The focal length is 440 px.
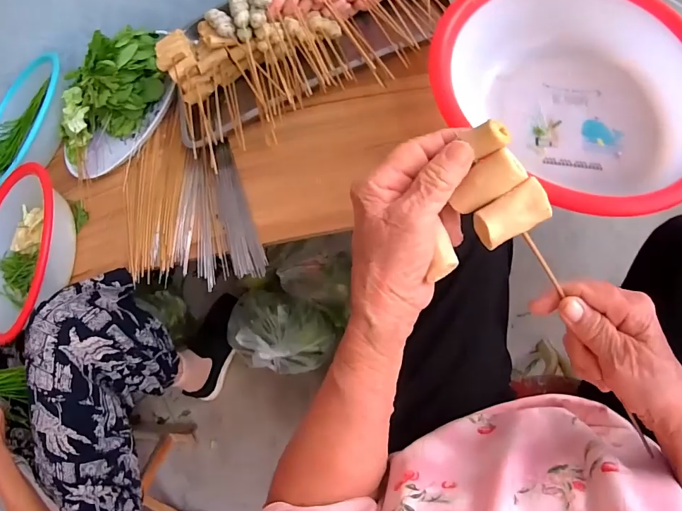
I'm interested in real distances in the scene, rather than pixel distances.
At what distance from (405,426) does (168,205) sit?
1.799 ft

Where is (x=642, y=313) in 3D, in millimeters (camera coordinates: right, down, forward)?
(188, 33, 223)

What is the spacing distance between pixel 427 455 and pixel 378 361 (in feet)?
0.322

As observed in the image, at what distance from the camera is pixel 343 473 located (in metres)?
0.288

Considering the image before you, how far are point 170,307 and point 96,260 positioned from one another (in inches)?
10.43

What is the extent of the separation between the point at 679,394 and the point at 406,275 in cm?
20.1

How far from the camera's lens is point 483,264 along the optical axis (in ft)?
1.379

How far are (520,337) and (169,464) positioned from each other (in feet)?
2.719

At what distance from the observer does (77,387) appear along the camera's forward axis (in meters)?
0.536

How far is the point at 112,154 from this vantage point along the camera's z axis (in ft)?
2.544

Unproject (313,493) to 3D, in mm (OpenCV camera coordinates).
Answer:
(-24, 175, 287)

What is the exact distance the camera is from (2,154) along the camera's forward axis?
0.895m

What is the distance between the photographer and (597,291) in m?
0.242

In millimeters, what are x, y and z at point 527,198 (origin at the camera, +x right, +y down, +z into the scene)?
(114, -37, 249)

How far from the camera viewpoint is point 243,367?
2.974 feet

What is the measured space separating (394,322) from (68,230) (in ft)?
2.623

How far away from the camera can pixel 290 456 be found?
0.305m

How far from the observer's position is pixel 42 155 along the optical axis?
83.4 centimetres
